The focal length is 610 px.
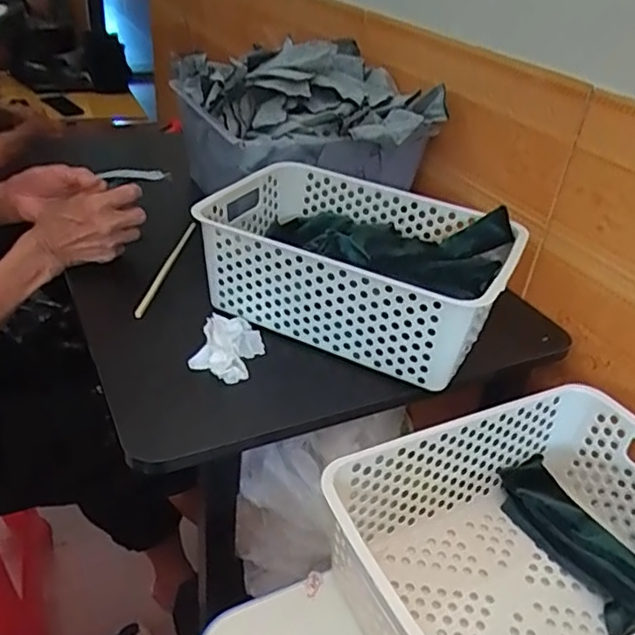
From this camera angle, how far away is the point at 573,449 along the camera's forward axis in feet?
2.104

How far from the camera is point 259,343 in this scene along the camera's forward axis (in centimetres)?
64.6

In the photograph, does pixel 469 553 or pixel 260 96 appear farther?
pixel 260 96

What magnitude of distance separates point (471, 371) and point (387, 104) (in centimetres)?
47.2

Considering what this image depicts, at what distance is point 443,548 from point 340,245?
33.0cm

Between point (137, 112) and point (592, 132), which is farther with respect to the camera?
point (137, 112)

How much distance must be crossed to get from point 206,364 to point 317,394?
0.112 meters

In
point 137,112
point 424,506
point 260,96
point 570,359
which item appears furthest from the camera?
point 137,112

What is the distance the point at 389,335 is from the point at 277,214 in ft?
0.970

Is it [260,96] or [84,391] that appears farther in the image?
[260,96]

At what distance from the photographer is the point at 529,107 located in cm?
87.7

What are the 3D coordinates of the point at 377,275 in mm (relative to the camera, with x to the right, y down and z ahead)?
(55, -38, 563)

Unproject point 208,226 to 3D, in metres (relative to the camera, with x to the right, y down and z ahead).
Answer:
(-0.113, -0.095, 0.637)

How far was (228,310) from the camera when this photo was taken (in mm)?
678

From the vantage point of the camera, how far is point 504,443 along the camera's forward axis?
0.604 meters

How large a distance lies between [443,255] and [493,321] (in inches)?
3.81

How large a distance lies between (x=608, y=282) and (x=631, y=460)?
0.698ft

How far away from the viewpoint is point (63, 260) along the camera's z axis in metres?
0.729

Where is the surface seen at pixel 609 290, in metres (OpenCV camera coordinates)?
(0.335, -0.031, 0.705)

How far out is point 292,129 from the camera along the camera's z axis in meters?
0.880

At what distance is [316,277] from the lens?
0.598 m

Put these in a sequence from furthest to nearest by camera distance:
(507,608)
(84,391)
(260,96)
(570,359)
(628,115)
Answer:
(260,96) → (84,391) → (570,359) → (628,115) → (507,608)

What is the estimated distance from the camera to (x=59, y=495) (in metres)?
0.823
